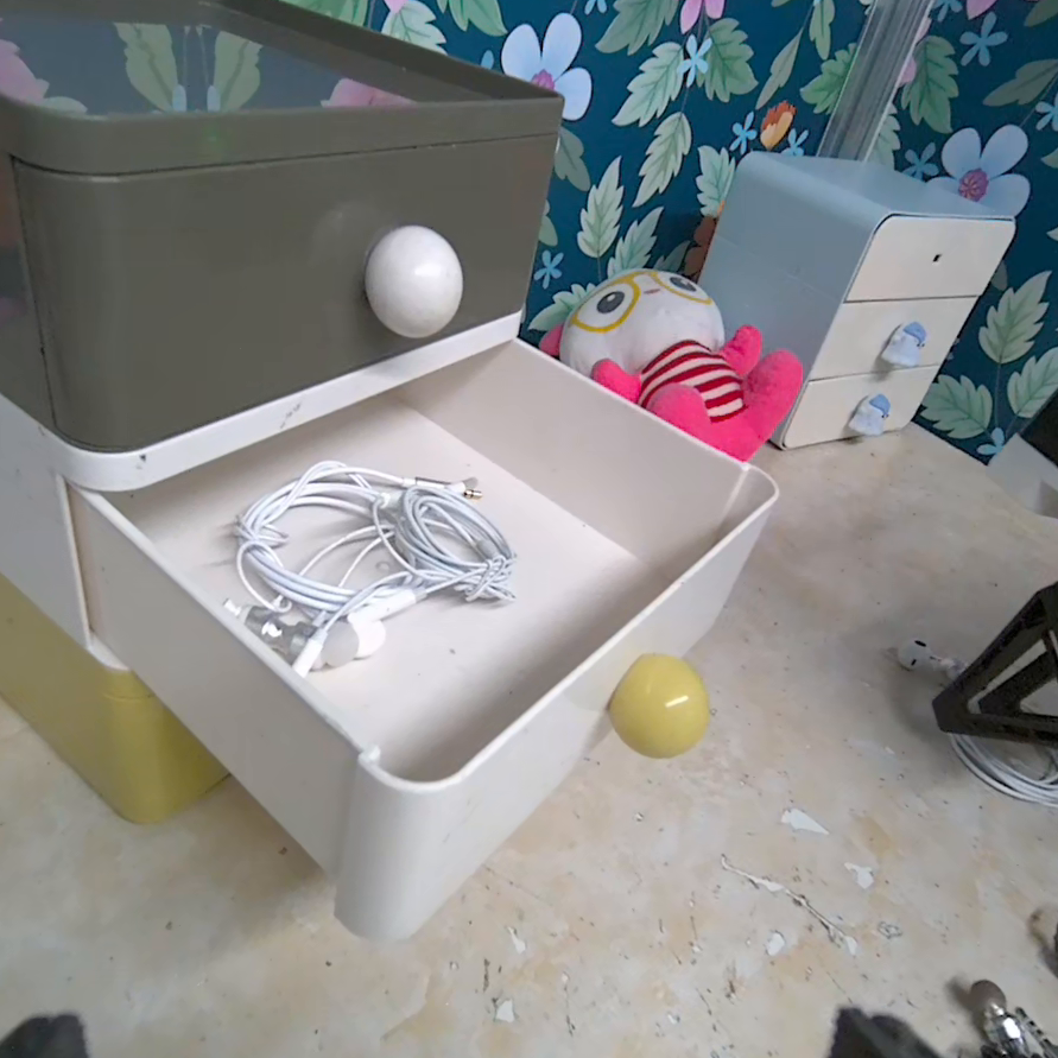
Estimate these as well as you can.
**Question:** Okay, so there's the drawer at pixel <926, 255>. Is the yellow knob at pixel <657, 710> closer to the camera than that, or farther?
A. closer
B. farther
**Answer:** A

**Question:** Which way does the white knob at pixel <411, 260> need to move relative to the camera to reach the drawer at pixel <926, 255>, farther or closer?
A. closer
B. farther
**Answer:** B

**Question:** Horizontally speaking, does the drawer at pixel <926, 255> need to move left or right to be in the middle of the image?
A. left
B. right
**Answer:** A

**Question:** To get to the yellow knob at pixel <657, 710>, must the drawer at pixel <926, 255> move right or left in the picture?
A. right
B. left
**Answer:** B

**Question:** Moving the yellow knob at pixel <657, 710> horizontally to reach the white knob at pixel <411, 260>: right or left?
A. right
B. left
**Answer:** B

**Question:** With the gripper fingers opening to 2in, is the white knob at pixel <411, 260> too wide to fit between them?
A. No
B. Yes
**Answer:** A

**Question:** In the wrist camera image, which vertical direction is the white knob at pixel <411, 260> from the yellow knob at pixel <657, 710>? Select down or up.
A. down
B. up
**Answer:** B

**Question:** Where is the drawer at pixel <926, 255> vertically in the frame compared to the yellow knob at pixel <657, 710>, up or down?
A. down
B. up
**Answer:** B

